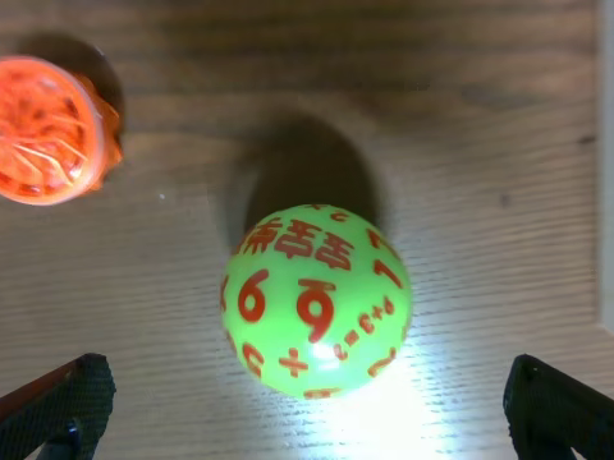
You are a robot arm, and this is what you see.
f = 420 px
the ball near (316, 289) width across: 6 cm.
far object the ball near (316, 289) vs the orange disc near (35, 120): The orange disc.
